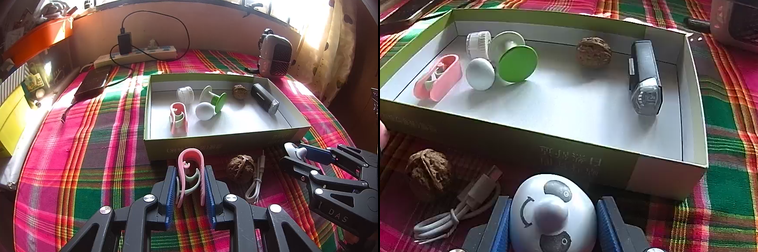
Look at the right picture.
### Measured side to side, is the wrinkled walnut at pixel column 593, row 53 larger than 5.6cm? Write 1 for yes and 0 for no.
0

